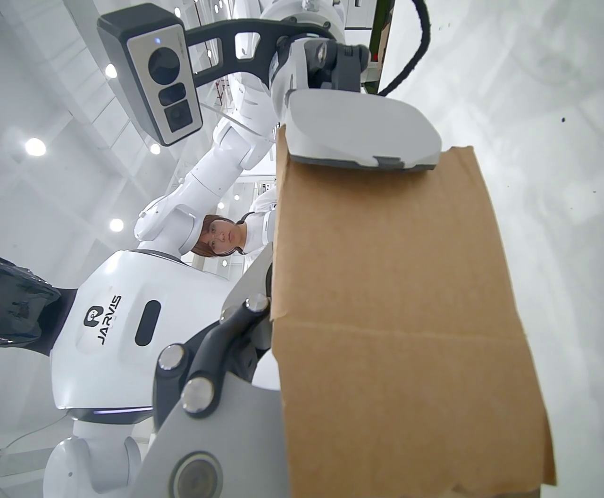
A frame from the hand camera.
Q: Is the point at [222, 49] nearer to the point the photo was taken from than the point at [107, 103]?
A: yes
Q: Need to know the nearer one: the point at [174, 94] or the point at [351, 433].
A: the point at [351, 433]
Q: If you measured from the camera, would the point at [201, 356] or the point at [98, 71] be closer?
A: the point at [201, 356]
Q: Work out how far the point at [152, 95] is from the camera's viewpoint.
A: 4.7in
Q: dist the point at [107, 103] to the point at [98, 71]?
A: 19.9in
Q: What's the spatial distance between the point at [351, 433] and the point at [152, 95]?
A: 6.7in
